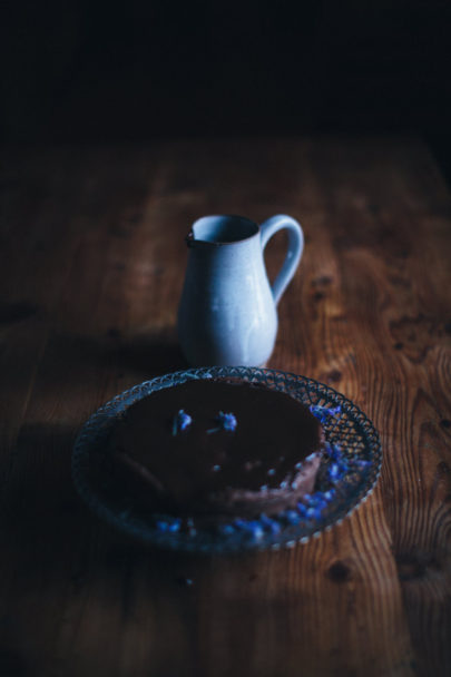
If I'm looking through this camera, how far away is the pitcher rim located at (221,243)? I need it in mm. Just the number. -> 1058
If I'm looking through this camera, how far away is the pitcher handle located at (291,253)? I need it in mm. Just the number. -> 1168
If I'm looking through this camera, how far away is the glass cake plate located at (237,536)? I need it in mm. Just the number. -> 851
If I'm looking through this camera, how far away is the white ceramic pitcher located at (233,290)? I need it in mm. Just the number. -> 1088
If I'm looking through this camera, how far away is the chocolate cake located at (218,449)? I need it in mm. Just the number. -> 915
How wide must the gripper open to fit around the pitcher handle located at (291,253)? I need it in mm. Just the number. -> 51
